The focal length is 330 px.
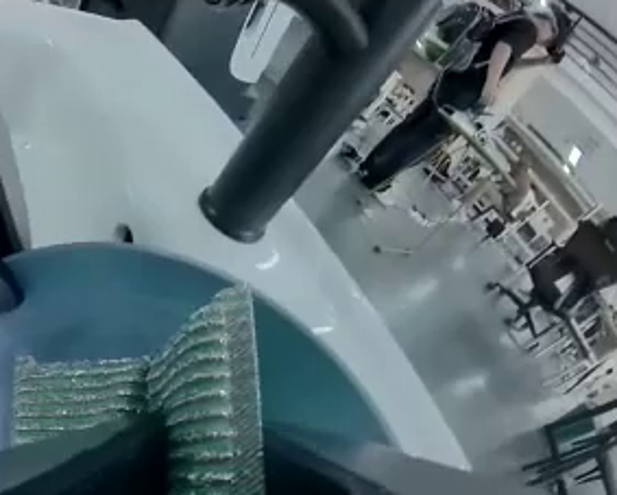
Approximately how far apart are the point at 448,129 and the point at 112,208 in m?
1.894

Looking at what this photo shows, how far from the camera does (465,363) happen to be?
1.553 metres

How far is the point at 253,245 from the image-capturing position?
0.613 feet

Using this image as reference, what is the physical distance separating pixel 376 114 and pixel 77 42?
3.829 m

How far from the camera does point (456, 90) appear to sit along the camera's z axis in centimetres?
164.5

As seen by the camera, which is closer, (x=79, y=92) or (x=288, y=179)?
(x=288, y=179)

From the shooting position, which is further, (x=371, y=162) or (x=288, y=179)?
(x=371, y=162)

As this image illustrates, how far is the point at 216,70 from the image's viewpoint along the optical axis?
1.137 metres

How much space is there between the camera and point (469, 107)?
1591 millimetres

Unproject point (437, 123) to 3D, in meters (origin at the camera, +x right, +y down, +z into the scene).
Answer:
(0.707, -0.651, 1.754)

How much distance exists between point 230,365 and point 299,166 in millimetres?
105

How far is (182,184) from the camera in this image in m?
0.187

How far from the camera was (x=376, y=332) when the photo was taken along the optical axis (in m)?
0.205

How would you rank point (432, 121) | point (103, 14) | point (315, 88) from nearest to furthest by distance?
point (315, 88) → point (103, 14) → point (432, 121)

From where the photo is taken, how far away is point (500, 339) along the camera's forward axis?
2195 millimetres

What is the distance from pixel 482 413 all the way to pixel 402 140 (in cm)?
144.4

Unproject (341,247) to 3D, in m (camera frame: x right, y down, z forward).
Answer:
(0.137, 0.000, 1.407)
